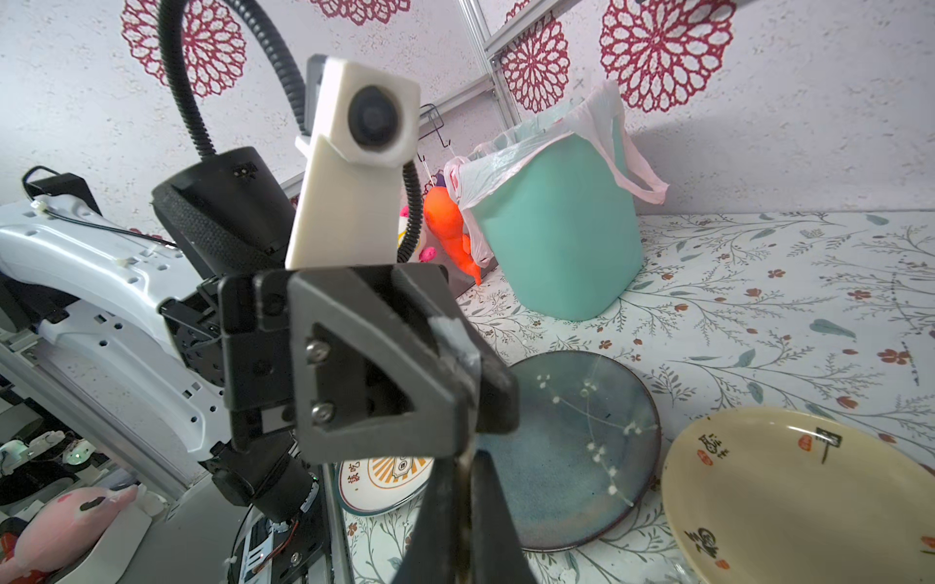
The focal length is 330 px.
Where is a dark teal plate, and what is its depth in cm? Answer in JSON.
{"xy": [579, 457], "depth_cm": 32.1}
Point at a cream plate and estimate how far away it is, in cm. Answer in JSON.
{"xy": [378, 483], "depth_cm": 41.6}
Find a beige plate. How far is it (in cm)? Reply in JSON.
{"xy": [794, 500], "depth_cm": 23.0}
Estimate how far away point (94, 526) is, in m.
0.513
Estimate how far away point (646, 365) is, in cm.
37.9
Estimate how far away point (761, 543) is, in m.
0.220
